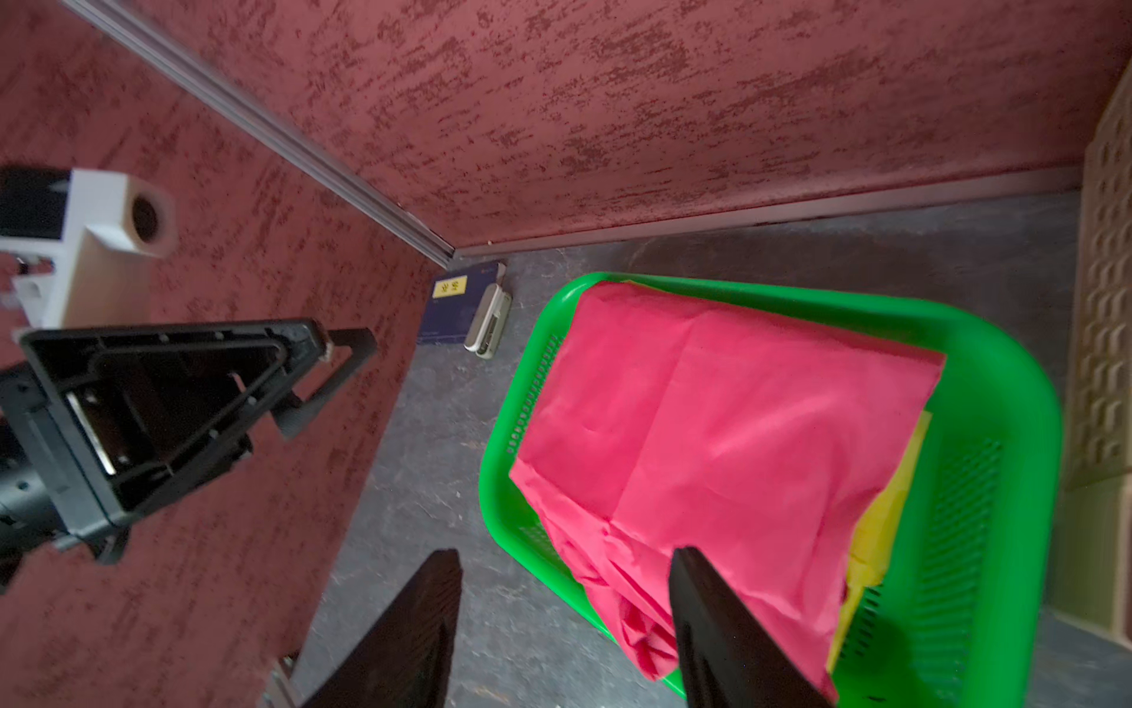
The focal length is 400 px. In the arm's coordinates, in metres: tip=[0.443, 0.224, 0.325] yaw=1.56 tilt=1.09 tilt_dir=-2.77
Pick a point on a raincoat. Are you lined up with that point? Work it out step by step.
Raincoat: at (721, 441)
Spot straight below the gripper: (742, 584)
Offset right in the image ~ 0.000 m
Offset up in the image ~ 0.077 m
Image right, in the arm's axes = (cos(yaw), sin(yaw)) = (cos(1.56), sin(1.56)) = (0.011, 1.000)
Image up, in the arm's axes = (-sin(yaw), cos(yaw)) = (-1.000, 0.011)
Move = offset right * image right + offset up * image up = 0.000 * (0.011, 1.000) + 0.077 * (-1.000, 0.011) = (-0.077, 0.001) m
Target = tip + move = (0.443, 0.224) + (-0.077, 0.001) = (0.366, 0.225) m
Distance to move = sqrt((-0.077)**2 + 0.001**2) = 0.077 m
Lined up (within 0.02 m)? 0.077 >= 0.02, so no
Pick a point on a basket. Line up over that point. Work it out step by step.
Basket: at (993, 459)
Spot straight below the gripper: (742, 584)
Offset right in the image ~ 0.129 m
Offset up in the image ~ 0.058 m
Image right, in the arm's axes = (cos(yaw), sin(yaw)) = (cos(1.56), sin(1.56)) = (0.011, 1.000)
Image up, in the arm's axes = (-sin(yaw), cos(yaw)) = (-1.000, 0.011)
Move = offset right * image right + offset up * image up = 0.129 * (0.011, 1.000) + 0.058 * (-1.000, 0.011) = (-0.057, 0.130) m
Target = tip + move = (0.443, 0.224) + (-0.057, 0.130) = (0.386, 0.354) m
Distance to move = sqrt((-0.057)**2 + 0.130**2) = 0.142 m
Lined up already (within 0.02 m)? 0.142 >= 0.02, so no
